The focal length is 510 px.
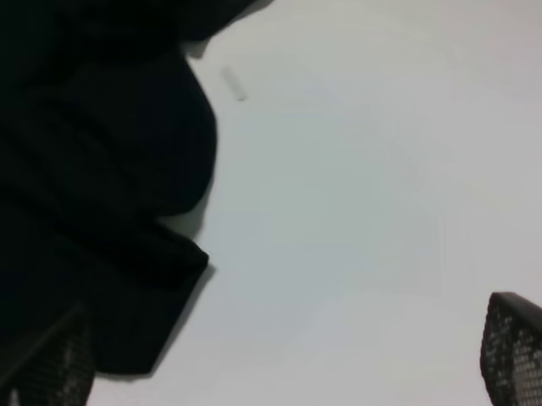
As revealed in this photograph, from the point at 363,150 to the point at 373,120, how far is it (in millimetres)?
32

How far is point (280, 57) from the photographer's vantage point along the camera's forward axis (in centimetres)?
43.2

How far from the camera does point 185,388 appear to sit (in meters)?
0.315

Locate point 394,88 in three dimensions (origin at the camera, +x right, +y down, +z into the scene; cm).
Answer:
(10.3, -9.8, 44.1)

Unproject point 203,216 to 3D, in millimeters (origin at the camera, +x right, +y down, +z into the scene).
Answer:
(-49, 10, 361)

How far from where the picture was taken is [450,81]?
0.456m

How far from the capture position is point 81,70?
0.387m

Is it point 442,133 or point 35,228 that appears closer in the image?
point 35,228

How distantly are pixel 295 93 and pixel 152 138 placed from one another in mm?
124

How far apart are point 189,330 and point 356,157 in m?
0.183

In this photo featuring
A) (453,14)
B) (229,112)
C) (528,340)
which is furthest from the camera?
(453,14)

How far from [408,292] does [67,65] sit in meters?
0.298

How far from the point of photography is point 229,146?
1.273 feet

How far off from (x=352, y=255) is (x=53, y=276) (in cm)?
20.0

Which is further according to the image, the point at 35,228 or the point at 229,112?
the point at 229,112

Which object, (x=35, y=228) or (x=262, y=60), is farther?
(x=262, y=60)

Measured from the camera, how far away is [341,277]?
36.2 centimetres

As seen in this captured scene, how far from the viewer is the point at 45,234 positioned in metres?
0.334

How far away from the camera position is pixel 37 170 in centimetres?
33.4

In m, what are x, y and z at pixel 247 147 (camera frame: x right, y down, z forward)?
(-0.019, -0.042, 0.391)

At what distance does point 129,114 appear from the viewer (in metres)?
0.375

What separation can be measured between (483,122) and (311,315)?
233 millimetres

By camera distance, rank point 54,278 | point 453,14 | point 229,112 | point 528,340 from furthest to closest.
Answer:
point 453,14 > point 229,112 > point 54,278 > point 528,340
